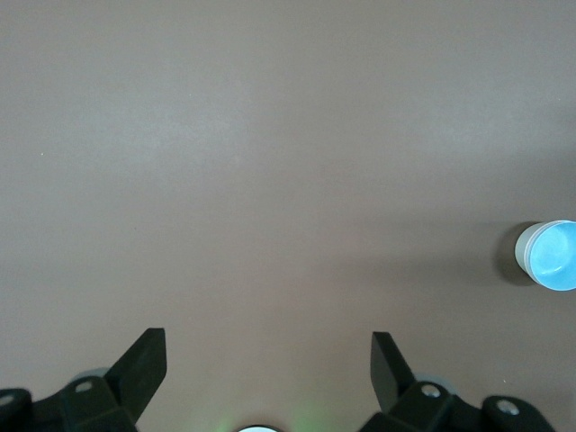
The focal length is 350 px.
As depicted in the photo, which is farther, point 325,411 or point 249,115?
point 325,411

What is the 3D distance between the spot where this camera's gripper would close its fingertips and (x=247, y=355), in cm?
54.6

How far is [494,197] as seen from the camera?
620 millimetres

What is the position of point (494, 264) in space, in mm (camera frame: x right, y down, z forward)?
(376, 82, 639)

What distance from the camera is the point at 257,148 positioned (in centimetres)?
60.9

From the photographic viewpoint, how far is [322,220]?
628mm

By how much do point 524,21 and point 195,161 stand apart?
0.601 meters

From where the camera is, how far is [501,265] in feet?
2.097

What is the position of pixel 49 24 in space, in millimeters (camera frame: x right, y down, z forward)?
(-402, -326, 579)

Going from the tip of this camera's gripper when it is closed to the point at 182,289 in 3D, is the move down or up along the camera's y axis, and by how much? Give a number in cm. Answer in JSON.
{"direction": "down", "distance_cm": 6.7}

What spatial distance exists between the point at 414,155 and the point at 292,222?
246mm

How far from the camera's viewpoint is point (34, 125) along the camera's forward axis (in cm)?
60.4

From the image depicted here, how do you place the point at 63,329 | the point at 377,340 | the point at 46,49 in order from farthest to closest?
the point at 63,329, the point at 46,49, the point at 377,340

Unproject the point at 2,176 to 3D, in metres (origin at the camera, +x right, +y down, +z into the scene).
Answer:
(-0.515, -0.077, 0.617)

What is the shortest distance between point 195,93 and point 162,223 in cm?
23.7

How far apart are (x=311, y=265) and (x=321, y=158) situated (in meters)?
0.194

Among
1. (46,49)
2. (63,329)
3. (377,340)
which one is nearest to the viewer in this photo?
(377,340)

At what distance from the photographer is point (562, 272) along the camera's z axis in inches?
23.77

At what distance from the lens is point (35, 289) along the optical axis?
0.649 meters

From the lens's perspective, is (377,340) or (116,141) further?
(116,141)

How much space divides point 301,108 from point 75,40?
1.302 ft

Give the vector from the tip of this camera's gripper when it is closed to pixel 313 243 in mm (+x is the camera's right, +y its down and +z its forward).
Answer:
(52, -20, 470)

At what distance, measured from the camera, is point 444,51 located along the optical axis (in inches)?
22.95

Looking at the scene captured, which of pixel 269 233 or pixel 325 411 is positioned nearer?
pixel 269 233

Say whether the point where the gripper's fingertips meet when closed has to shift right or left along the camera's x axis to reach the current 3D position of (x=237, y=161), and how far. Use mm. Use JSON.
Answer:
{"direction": "left", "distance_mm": 84}

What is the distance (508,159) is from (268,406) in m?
0.641

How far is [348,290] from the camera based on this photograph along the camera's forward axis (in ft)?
2.124
